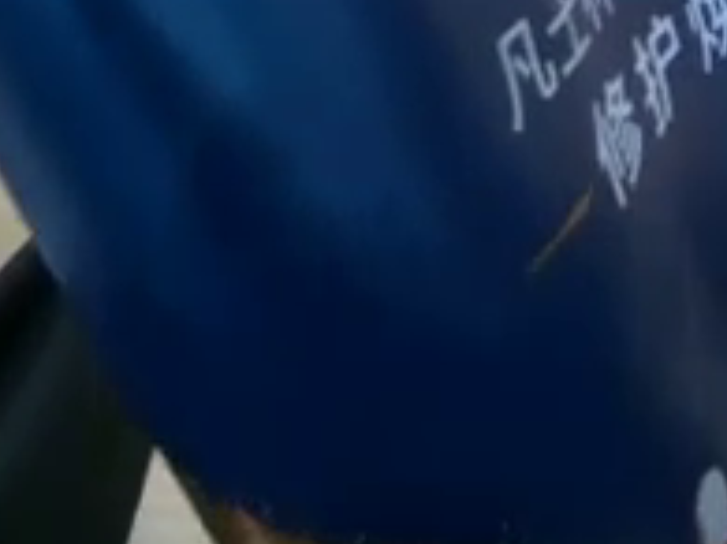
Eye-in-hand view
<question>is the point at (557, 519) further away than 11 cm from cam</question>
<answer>no</answer>
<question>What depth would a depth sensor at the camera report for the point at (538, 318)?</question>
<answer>6.3 cm</answer>
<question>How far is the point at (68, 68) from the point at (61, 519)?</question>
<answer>5.0 cm</answer>
